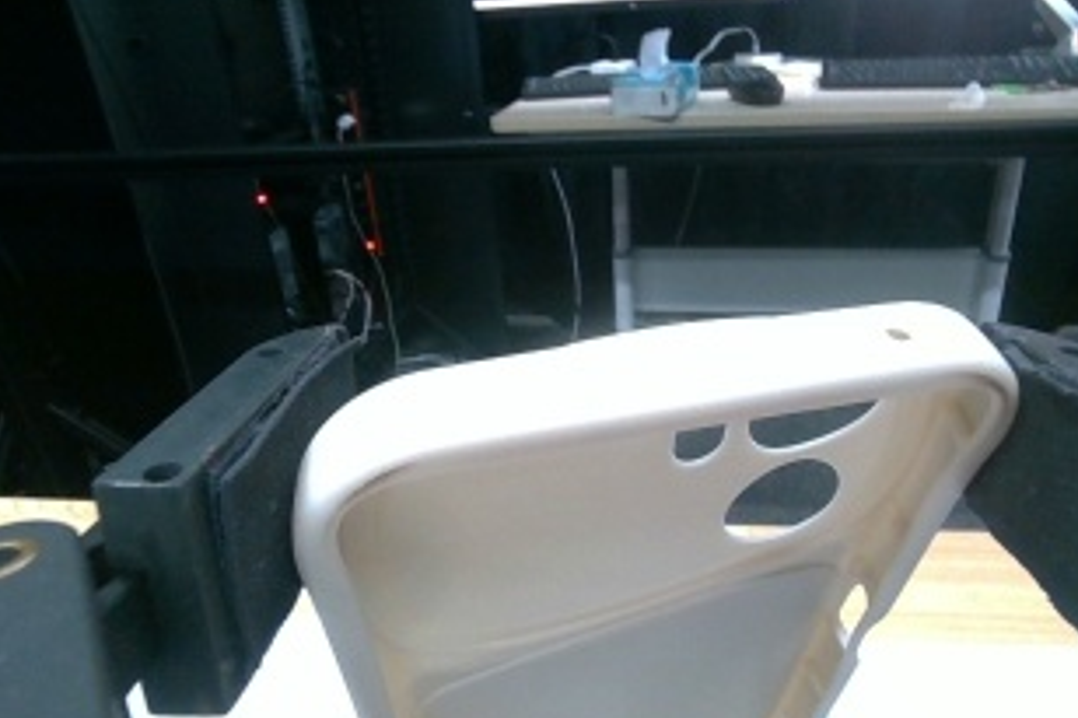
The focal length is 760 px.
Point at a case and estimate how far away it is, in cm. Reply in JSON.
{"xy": [575, 625], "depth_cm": 9.4}
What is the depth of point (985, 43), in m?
1.502
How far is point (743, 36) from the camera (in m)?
1.515
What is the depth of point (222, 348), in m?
1.492
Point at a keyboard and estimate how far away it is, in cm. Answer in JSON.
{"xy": [1037, 68], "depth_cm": 118.3}
